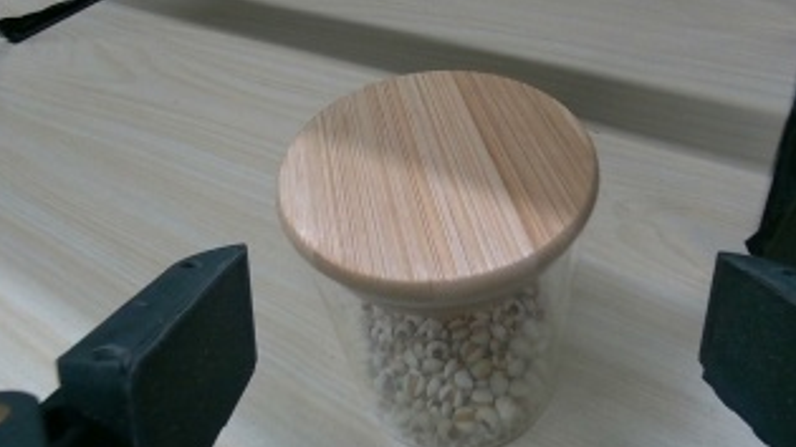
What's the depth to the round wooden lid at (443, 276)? I'd estimate 9.5cm.
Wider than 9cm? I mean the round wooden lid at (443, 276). No.
